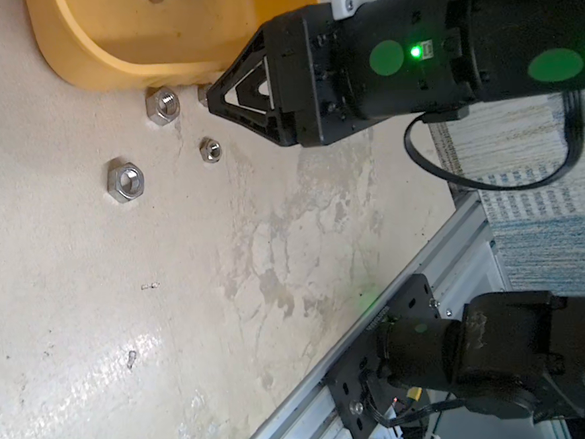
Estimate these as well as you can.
[request] Which sits closer to the camera, the spot at pixel column 84, row 178 or the spot at pixel column 38, row 399, in this frame?
a. the spot at pixel column 38, row 399
b. the spot at pixel column 84, row 178
[reply] a
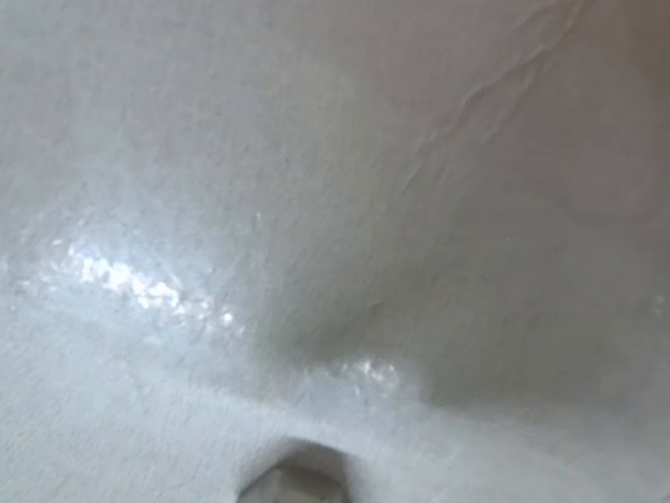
[request] Which sits closer to the camera, the spot at pixel column 87, row 393 or the spot at pixel column 79, row 17, in this frame?
a. the spot at pixel column 79, row 17
b. the spot at pixel column 87, row 393
[reply] a
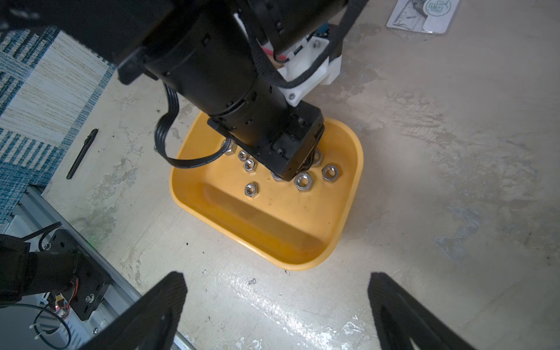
[request] Which sits closer to the camera, the spot at pixel column 174, row 327 or the spot at pixel column 122, row 120, in this frame?
a. the spot at pixel column 174, row 327
b. the spot at pixel column 122, row 120
[reply] a
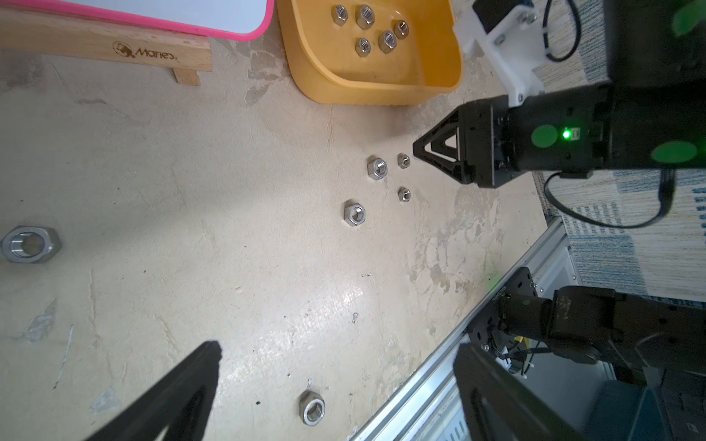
[request] Which sits closer to the camera, the spot at pixel column 397, row 279 or the spot at pixel column 278, row 253, in this frame?
a. the spot at pixel column 397, row 279
b. the spot at pixel column 278, row 253
[reply] b
